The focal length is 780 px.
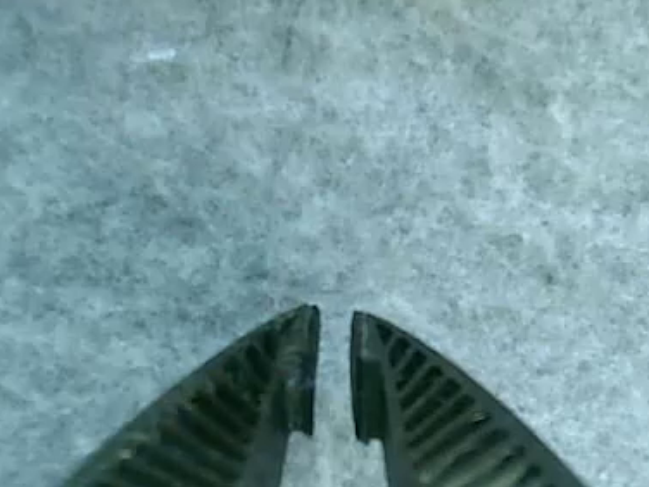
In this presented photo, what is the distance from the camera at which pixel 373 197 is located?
0.14 m

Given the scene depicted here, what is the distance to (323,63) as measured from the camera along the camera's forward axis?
137mm

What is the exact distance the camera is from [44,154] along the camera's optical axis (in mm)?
136

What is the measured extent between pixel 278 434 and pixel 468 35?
7.7 cm

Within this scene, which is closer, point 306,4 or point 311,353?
point 311,353

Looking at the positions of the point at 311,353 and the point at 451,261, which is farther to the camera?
the point at 451,261

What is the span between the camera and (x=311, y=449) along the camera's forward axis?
5.31 inches

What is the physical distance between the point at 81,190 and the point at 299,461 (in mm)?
59

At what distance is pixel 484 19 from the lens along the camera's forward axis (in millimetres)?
137

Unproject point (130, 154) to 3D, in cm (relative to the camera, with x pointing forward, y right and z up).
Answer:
(13.6, -3.3, 1.5)

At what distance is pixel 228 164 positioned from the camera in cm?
13.6

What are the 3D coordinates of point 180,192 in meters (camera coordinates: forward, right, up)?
(0.136, -0.025, 0.009)

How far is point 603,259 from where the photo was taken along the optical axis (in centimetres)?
13.7

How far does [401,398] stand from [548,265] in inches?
1.87

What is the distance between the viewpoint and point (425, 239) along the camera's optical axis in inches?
5.36

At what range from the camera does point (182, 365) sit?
0.14 meters

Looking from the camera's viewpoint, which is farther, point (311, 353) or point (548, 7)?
point (548, 7)

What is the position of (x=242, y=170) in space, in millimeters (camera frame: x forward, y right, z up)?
(136, -14, 13)

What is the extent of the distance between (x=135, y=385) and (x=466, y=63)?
0.262 ft
